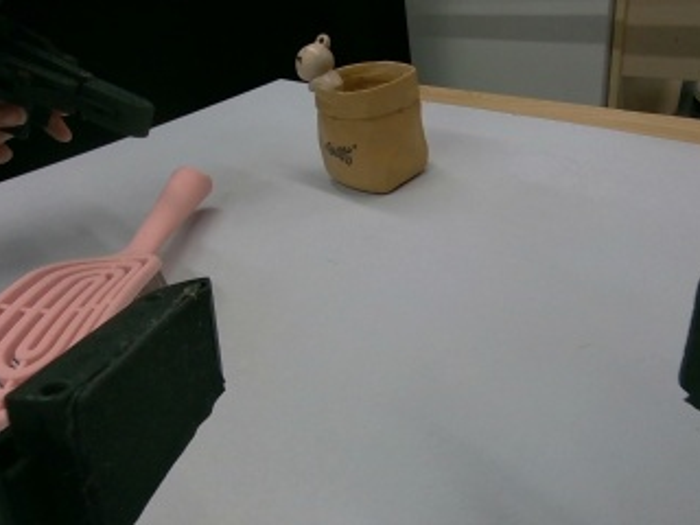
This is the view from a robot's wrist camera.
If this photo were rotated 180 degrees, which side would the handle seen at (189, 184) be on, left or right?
Right.
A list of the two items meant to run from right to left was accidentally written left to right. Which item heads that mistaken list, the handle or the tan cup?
The handle.
